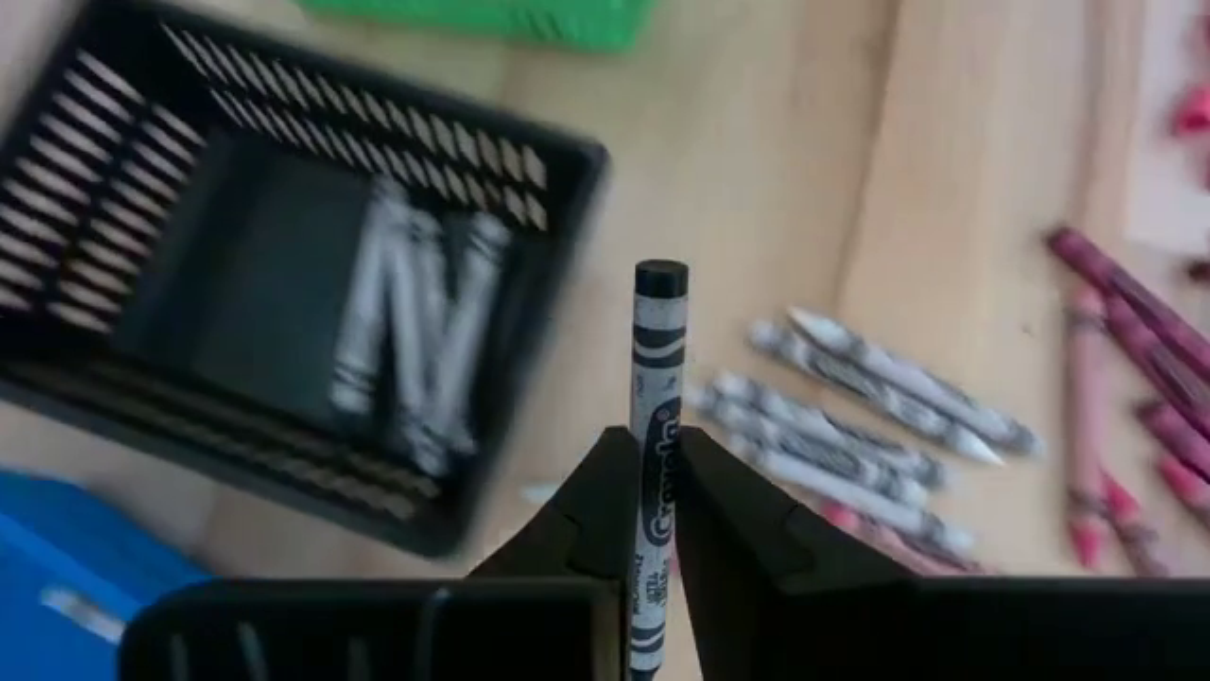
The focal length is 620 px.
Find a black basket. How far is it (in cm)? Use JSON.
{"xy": [203, 140], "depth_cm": 20.8}
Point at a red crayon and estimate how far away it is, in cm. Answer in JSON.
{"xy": [1078, 252], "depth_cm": 21.0}
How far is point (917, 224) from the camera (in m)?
0.216
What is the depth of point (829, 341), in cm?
20.1
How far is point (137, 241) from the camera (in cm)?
19.8
